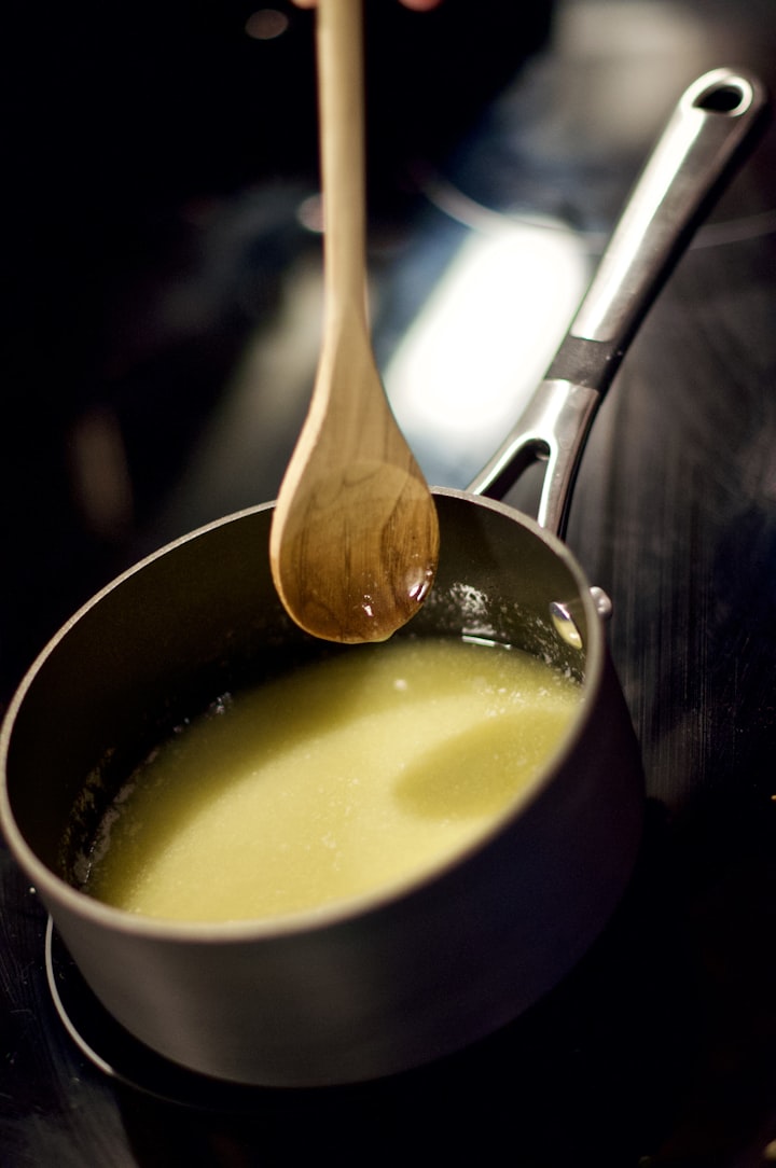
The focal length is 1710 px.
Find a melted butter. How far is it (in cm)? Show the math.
Pixel: (331, 780)
Opposite edges: (85, 886), (577, 685)
Span in the image = sqrt((577 - 85)**2 + (886 - 685)**2) = 531 px
Actual span ~ 14.5 cm
Depth = focal length * actual span / span in the image = 1710 * 14.5 / 531 = 46.7 cm
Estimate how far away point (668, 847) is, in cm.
43.5
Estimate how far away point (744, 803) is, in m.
0.44
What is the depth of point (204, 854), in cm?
45.6
